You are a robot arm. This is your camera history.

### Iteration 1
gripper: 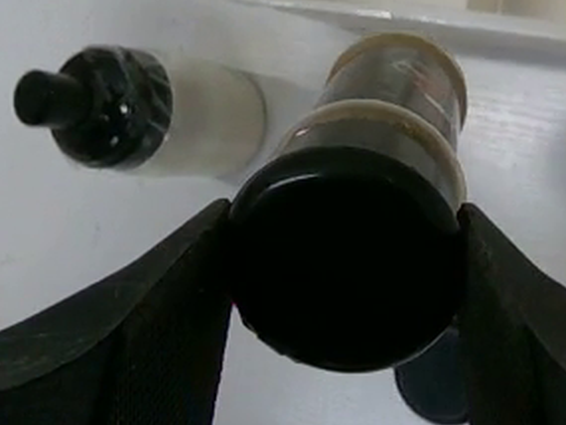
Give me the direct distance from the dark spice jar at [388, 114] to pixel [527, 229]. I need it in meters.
The distance is about 0.254 metres.
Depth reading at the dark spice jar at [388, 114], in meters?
Maybe 0.148 metres.
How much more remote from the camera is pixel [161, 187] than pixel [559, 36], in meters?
Depth difference is 0.205 metres.

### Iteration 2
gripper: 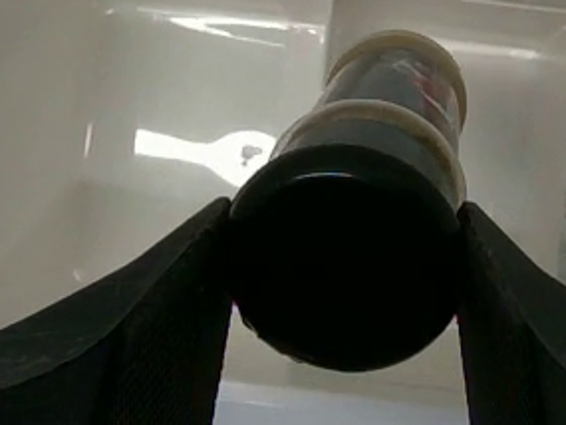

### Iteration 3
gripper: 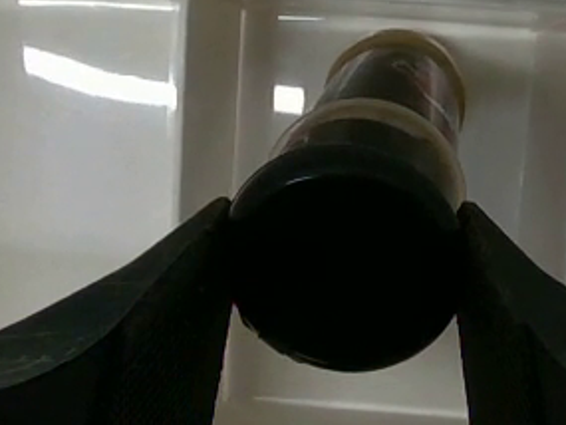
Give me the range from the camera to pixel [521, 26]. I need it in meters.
Depth: 0.212 metres.
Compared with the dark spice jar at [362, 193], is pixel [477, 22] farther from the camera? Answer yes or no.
Yes
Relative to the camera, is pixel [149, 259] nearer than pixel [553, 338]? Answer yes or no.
No
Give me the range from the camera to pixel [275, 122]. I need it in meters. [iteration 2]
Roughly 0.333 metres from the viewpoint.
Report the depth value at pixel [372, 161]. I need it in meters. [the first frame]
It's about 0.125 metres away.
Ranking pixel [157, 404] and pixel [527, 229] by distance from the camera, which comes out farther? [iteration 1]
It's pixel [527, 229].
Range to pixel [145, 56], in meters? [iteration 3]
I'd estimate 0.236 metres.
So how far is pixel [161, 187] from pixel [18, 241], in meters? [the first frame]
My estimate is 0.119 metres.
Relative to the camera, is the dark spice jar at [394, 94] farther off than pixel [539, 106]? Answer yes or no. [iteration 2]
No
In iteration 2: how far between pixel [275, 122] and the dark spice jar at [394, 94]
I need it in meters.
Approximately 0.172 metres.
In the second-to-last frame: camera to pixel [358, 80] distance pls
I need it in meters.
It's roughly 0.177 metres from the lens.
